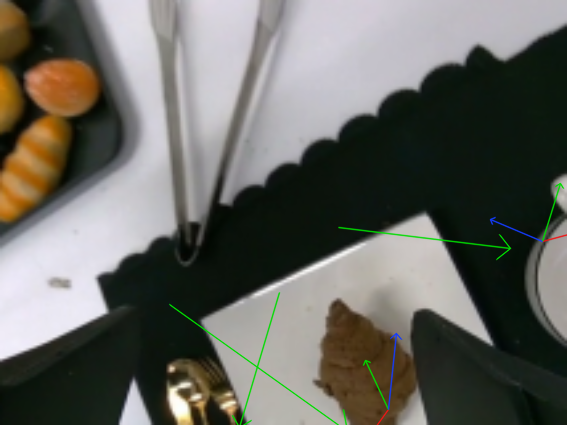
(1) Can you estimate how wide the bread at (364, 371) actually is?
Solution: roughly 2.7 inches
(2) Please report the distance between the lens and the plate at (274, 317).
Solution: roughly 15.6 inches
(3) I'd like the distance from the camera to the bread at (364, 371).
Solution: roughly 12.4 inches
